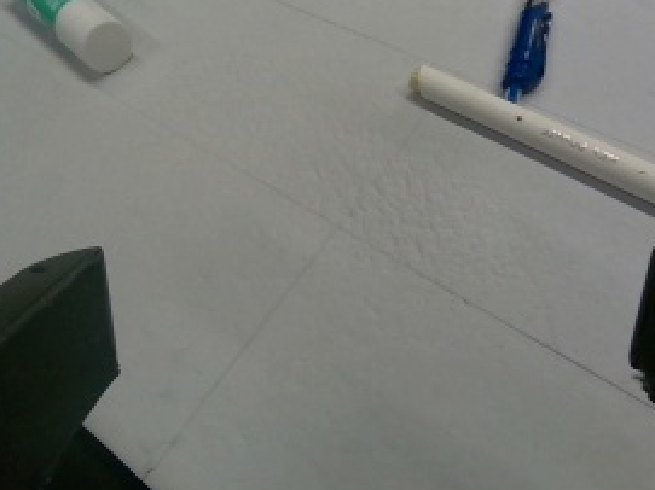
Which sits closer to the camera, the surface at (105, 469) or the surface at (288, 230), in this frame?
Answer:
The surface at (105, 469).
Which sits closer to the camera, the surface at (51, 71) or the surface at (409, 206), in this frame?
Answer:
The surface at (409, 206).
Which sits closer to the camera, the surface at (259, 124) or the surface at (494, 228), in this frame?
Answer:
The surface at (494, 228).
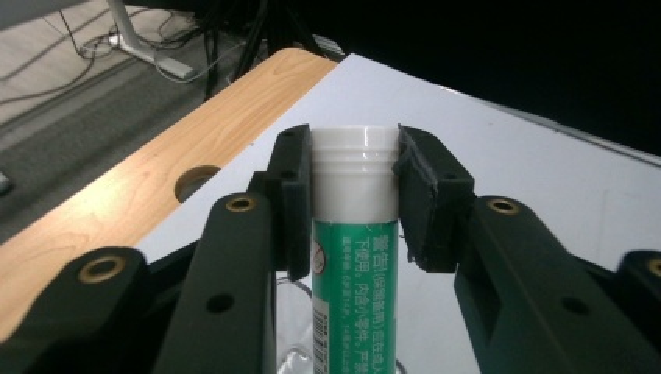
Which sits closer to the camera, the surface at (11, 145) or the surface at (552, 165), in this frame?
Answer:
The surface at (552, 165).
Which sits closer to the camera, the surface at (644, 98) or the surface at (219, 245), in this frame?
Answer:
The surface at (219, 245).
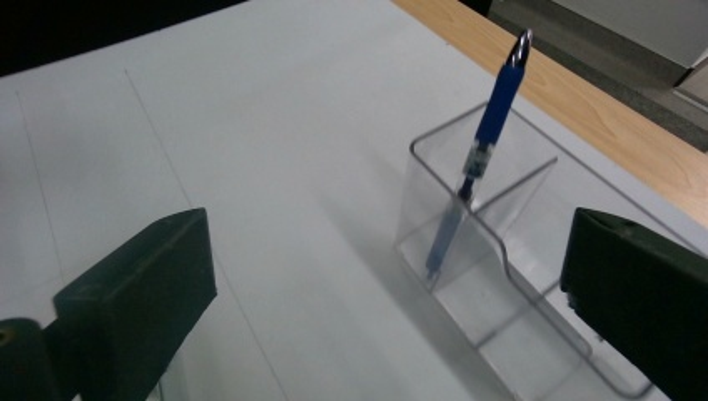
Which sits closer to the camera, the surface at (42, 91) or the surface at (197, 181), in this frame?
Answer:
The surface at (197, 181).
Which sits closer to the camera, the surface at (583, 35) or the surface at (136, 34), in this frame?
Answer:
The surface at (136, 34).
